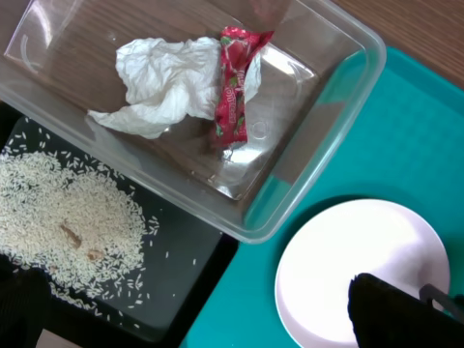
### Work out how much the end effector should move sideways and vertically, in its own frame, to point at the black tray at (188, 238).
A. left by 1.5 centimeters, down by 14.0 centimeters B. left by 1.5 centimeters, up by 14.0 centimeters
A. left by 1.5 centimeters, down by 14.0 centimeters

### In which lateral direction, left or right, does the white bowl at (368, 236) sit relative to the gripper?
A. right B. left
A. right

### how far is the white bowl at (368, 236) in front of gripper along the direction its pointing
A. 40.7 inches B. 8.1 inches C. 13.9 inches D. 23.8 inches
B. 8.1 inches

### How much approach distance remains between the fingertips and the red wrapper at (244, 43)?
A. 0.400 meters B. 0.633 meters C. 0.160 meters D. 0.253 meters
D. 0.253 meters

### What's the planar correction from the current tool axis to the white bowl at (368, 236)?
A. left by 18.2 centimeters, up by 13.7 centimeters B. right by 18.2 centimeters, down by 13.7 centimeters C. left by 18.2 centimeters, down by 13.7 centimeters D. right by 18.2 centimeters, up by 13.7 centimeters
B. right by 18.2 centimeters, down by 13.7 centimeters

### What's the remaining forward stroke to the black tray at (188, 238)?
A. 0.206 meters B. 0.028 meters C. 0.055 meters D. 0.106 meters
A. 0.206 meters

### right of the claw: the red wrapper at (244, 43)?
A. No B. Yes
B. Yes

